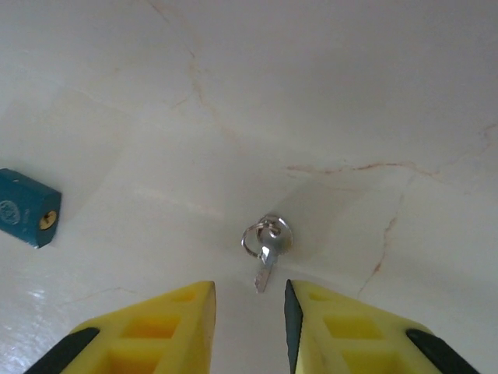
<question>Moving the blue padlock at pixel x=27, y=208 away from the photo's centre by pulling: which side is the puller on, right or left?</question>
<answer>left</answer>
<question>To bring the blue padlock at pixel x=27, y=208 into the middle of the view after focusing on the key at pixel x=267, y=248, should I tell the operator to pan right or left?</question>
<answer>left</answer>
